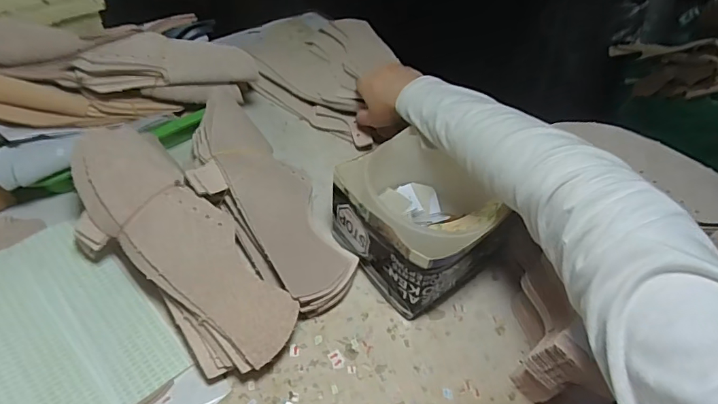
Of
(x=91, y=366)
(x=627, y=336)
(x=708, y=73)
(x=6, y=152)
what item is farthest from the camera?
(x=708, y=73)

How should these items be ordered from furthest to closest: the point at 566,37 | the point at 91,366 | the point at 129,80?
the point at 566,37, the point at 129,80, the point at 91,366

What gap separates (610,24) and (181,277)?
154.0 cm

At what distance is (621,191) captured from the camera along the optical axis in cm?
27.2

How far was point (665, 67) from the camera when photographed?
140.0 cm

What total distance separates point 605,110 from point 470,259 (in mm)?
1296

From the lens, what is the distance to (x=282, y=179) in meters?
0.472

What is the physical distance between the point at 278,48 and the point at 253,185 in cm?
33.9

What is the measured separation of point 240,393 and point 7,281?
23.4 cm

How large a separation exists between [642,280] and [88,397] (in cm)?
39.6

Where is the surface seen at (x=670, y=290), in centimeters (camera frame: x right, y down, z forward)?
(14.9, 4.2, 22.3)

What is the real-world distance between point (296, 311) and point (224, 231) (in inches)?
3.90

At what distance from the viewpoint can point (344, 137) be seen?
0.590 metres

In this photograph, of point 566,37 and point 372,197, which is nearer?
point 372,197

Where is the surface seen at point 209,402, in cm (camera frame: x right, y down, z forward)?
(-12.2, 16.4, 37.9)

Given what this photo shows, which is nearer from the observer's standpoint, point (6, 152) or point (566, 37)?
point (6, 152)

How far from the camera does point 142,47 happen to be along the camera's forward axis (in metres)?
0.508

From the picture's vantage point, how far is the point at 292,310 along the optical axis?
399 millimetres

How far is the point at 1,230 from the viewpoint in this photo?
1.485 feet

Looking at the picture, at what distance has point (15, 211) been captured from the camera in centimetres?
47.5

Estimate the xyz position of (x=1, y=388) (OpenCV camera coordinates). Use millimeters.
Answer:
(-273, 142, 355)

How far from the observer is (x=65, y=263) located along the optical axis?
43.7 centimetres

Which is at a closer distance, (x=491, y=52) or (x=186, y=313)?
(x=186, y=313)
